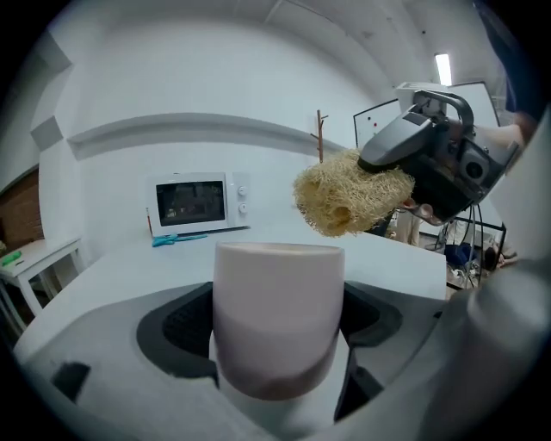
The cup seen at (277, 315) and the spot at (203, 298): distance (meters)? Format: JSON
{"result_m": 0.053}
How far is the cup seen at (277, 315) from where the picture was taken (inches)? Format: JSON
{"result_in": 2.5}
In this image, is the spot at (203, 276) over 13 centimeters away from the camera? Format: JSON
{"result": true}
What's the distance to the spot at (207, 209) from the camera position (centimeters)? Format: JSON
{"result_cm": 47.4}
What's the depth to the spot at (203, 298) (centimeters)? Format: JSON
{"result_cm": 7.6}
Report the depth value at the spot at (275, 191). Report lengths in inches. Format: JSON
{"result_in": 43.2}
